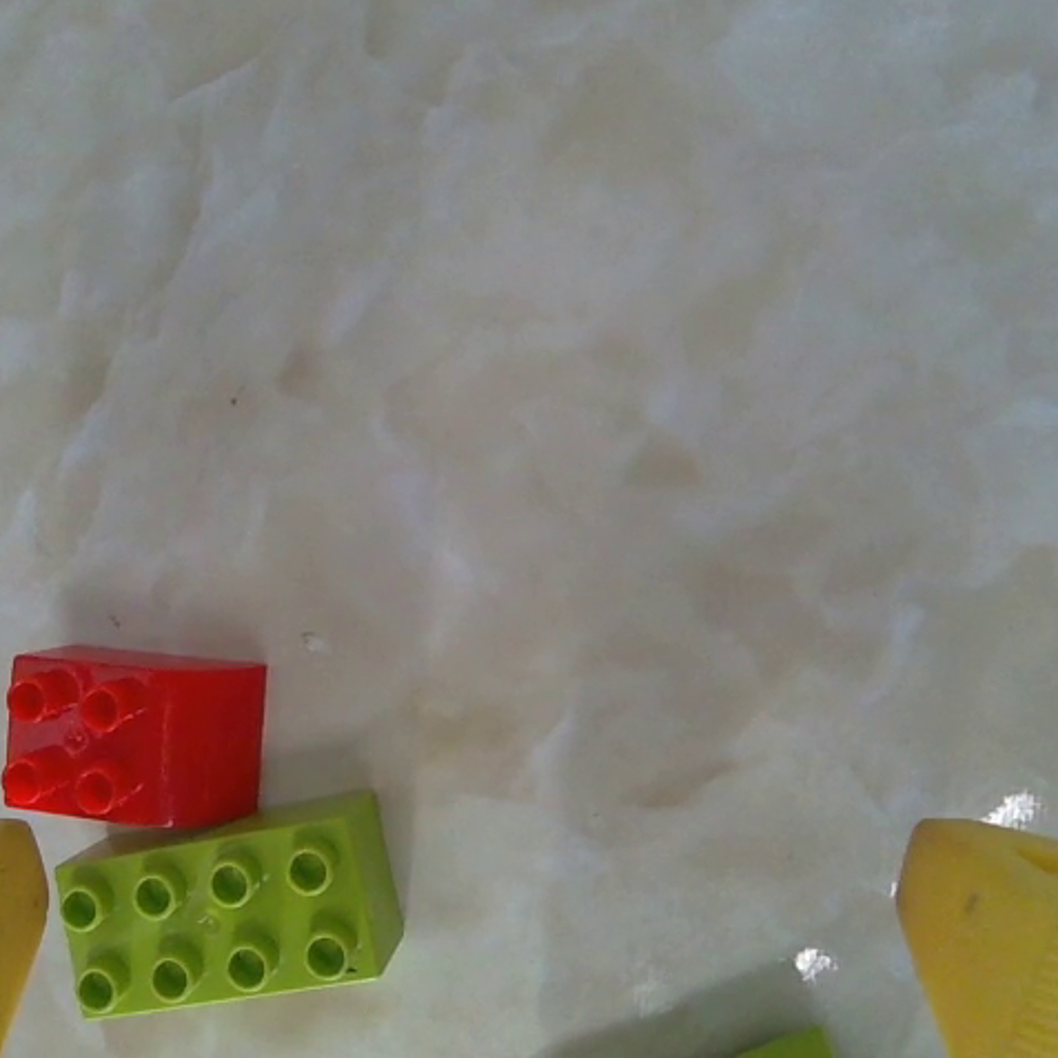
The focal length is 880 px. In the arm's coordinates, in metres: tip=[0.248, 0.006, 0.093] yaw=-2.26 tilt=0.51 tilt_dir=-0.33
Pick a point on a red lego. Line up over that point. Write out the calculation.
Red lego: pixel (129, 737)
Going straight down, the gripper lands at: (552, 718)
Gap right in the picture ~ -0.081 m
Gap up in the picture ~ -0.002 m
Picture right, in the arm's axes = (cos(yaw), sin(yaw)) = (cos(-2.26), sin(-2.26)) = (-0.636, -0.772)
Picture up, in the arm's axes = (-sin(yaw), cos(yaw)) = (0.772, -0.636)
Move = gap right * picture right + gap up * picture up = -0.081 * (-0.636, -0.772) + (-0.002) * (0.772, -0.636) = (0.050, 0.064) m
Goal = tip + move = (0.248, 0.006) + (0.050, 0.064) = (0.298, 0.070) m
Length of the move = sqrt(0.050**2 + 0.064**2) = 0.081 m
Lined up before moving (within 0.02 m)? 0.081 >= 0.02, so no
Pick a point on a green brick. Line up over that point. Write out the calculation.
Green brick: pixel (273, 903)
Going straight down, the gripper lands at: (552, 718)
Gap right in the picture ~ -0.052 m
Gap up in the picture ~ -0.033 m
Picture right, in the arm's axes = (cos(yaw), sin(yaw)) = (cos(-2.26), sin(-2.26)) = (-0.636, -0.772)
Picture up, in the arm's axes = (-sin(yaw), cos(yaw)) = (0.772, -0.636)
Move = gap right * picture right + gap up * picture up = -0.052 * (-0.636, -0.772) + (-0.033) * (0.772, -0.636) = (0.008, 0.061) m
Goal = tip + move = (0.248, 0.006) + (0.008, 0.061) = (0.256, 0.067) m
Length of the move = sqrt(0.008**2 + 0.061**2) = 0.062 m
Lined up before moving (within 0.02 m)? 0.062 >= 0.02, so no
